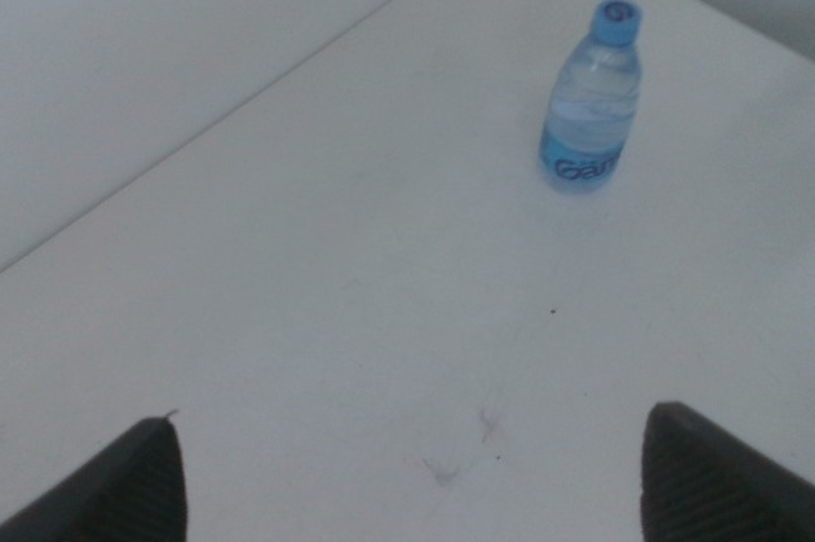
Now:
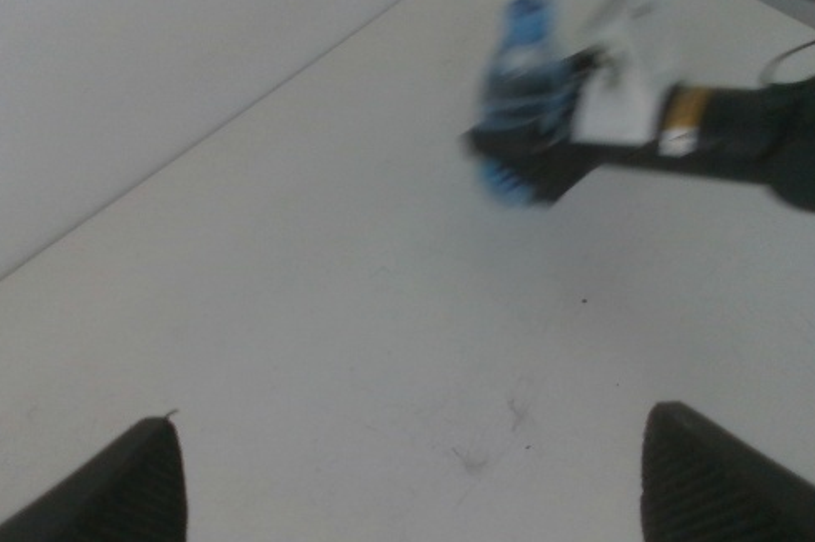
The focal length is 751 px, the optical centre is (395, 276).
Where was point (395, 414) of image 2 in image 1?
[366, 426]
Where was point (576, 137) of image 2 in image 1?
moved
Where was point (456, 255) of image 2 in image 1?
[427, 266]
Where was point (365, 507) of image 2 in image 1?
[336, 520]
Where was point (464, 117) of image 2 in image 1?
[436, 129]
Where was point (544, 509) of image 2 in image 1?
[514, 519]
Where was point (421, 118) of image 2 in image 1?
[393, 130]
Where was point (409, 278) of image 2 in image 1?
[381, 290]
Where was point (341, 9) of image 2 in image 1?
[313, 21]
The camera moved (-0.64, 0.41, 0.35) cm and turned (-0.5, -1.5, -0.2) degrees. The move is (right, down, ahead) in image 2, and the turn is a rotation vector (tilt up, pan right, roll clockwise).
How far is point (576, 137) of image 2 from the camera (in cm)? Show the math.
In image 1: it moved, so can't triangulate
Estimated depth ≈ 47.7 cm
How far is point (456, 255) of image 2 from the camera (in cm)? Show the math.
In image 1: (427, 266)
Lens distortion: small
With the camera's turn undone = (427, 266) rotated by (0.5, 1.5, 0.2) degrees = (447, 260)
Parallax in x = 447 - 456 = -9 px, too small to triangulate
Estimated depth ≈ 59.9 cm
